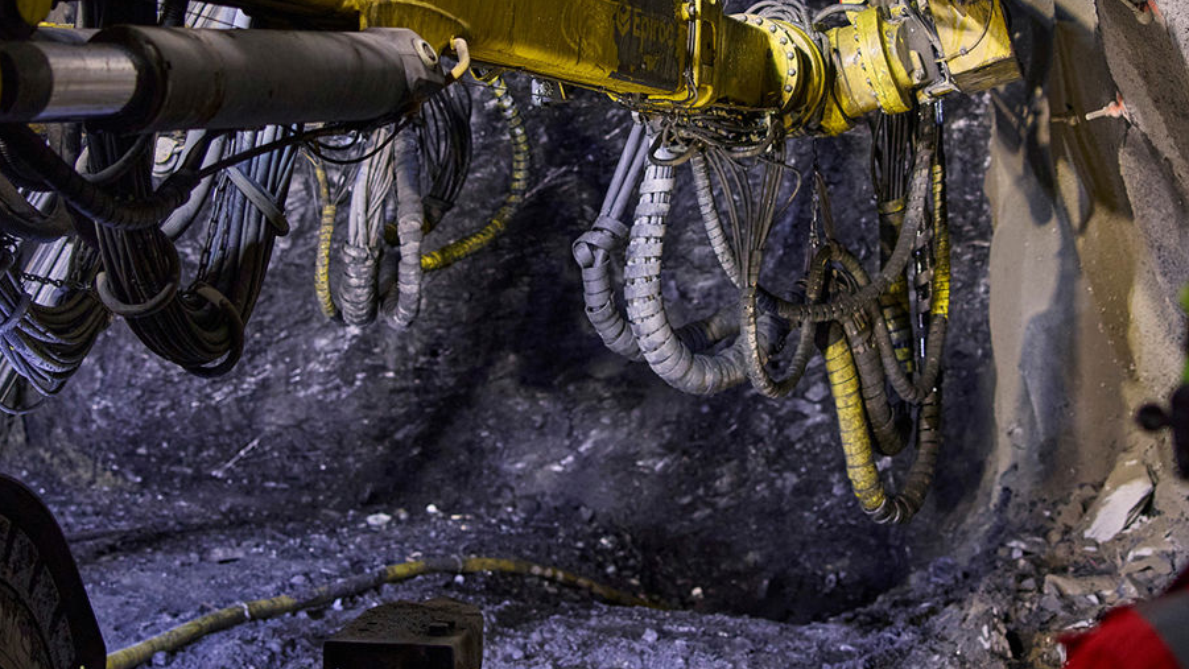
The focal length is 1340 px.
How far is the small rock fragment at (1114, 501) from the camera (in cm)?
453.5
